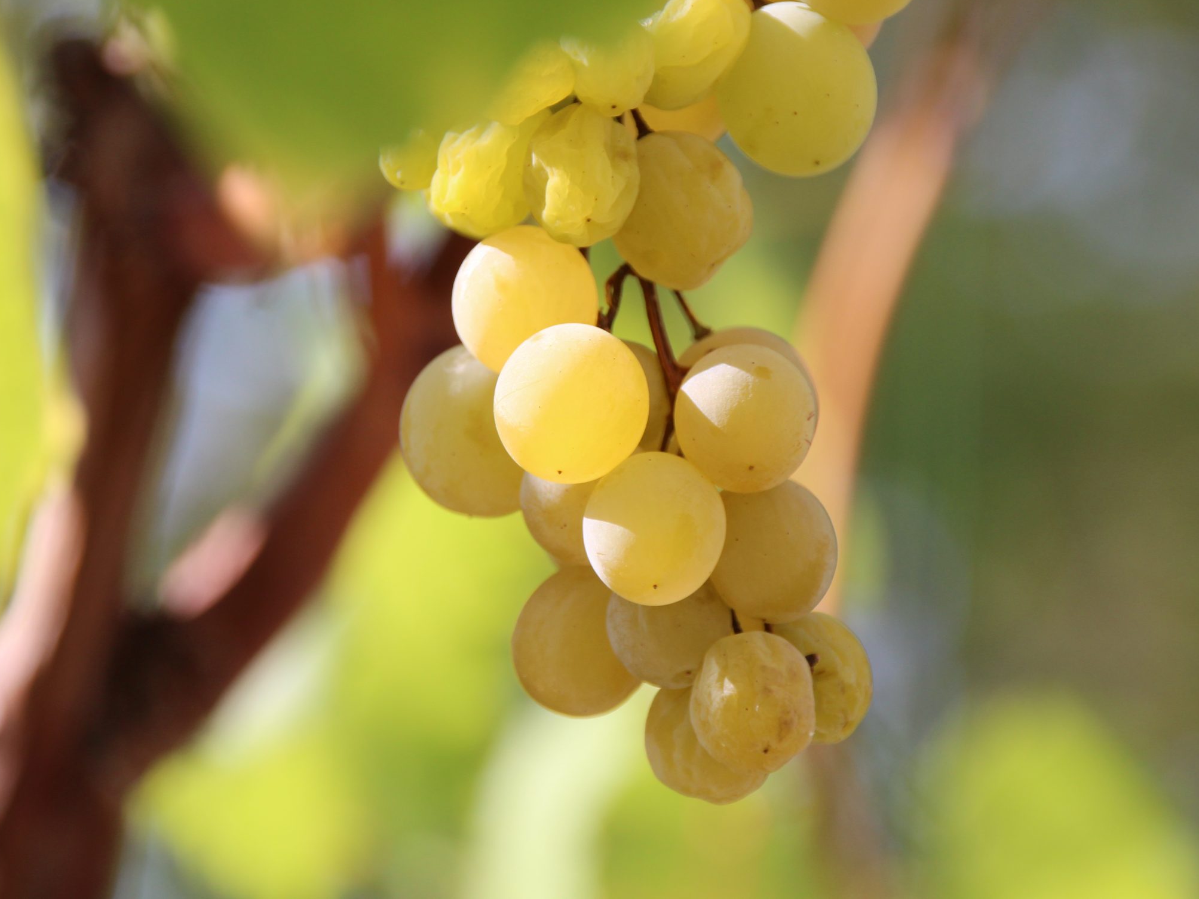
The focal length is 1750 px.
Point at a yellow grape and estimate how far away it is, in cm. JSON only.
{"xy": [799, 92], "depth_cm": 16.2}
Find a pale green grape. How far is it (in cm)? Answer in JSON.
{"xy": [458, 438], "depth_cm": 16.9}
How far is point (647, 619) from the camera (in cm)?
16.3
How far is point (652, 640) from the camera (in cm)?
16.3
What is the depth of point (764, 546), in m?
0.162
